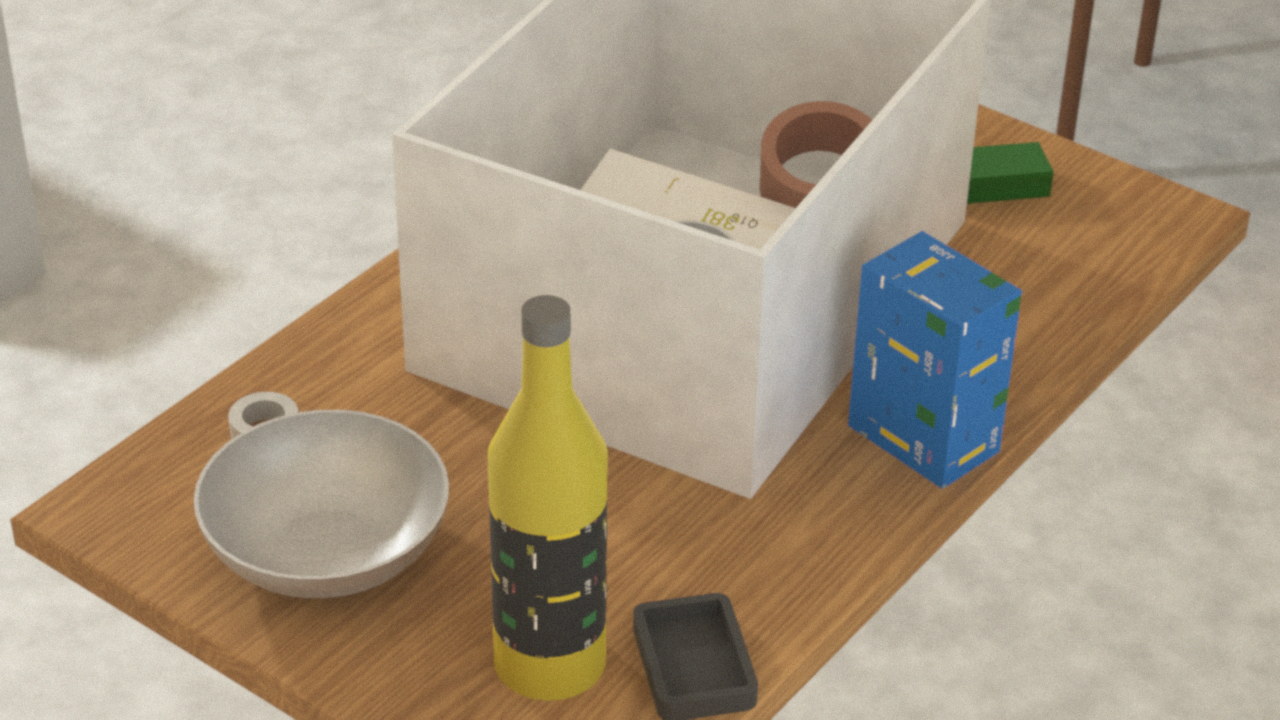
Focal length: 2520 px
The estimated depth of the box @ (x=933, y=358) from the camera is 1.80 metres.
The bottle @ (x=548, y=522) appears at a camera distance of 1.58 metres.
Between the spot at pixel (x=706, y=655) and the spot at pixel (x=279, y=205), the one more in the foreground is the spot at pixel (x=706, y=655).
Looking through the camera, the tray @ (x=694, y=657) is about 1.71 metres away.
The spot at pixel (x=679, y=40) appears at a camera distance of 2.15 metres.
